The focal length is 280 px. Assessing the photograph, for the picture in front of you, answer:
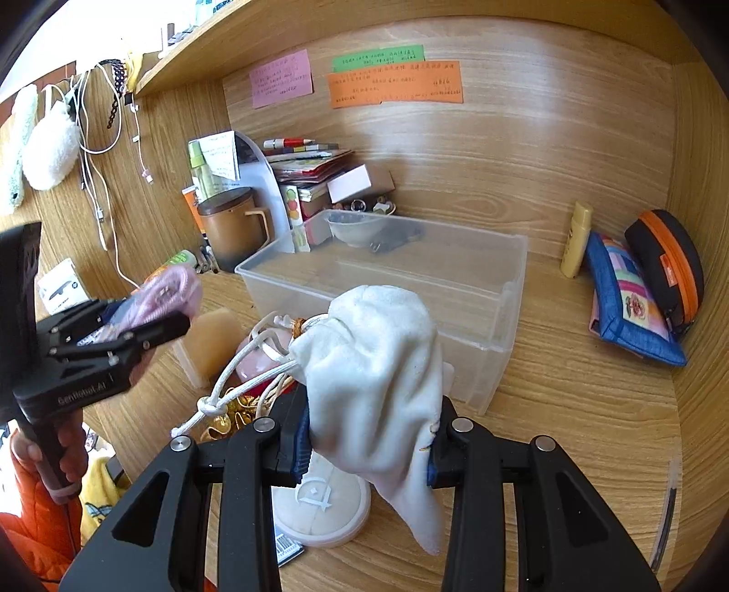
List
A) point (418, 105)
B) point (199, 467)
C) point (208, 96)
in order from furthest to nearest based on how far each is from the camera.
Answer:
1. point (208, 96)
2. point (418, 105)
3. point (199, 467)

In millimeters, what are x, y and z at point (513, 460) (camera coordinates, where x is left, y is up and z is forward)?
(-45, -46, 64)

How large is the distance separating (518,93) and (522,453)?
0.39 metres

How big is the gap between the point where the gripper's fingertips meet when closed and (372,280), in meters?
0.23

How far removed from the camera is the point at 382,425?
0.08 meters

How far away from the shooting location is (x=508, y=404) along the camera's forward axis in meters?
0.19

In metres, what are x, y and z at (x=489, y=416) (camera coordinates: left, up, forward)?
(-0.100, -0.089, 0.189)

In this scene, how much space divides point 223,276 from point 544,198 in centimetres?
49.2

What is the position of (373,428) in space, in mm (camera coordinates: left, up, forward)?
(-4, -39, 80)

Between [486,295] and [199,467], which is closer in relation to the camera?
[199,467]

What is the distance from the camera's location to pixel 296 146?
399mm

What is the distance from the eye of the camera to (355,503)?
5.01 inches

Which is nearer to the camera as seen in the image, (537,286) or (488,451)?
(488,451)

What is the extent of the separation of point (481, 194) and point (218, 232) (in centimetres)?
38.3

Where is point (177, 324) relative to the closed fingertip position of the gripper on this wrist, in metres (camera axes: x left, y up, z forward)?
(0.124, 0.022, 0.032)

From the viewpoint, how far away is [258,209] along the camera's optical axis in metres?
0.37

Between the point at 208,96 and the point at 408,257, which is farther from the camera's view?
the point at 208,96

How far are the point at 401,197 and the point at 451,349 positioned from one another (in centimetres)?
31.7

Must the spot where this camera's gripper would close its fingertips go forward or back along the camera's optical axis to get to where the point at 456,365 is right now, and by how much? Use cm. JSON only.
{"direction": "forward", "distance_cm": 4.8}

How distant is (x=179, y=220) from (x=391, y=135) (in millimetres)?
413

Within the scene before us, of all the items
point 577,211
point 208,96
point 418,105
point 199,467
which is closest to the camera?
point 199,467

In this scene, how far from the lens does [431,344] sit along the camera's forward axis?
8.8 centimetres

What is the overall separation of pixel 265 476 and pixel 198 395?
220mm

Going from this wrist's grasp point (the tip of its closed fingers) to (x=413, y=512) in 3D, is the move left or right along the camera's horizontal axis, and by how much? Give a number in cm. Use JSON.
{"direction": "right", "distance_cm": 1.8}

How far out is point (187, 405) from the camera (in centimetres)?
22.3

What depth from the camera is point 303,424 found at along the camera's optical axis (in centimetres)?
8.0

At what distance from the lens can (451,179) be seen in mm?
364
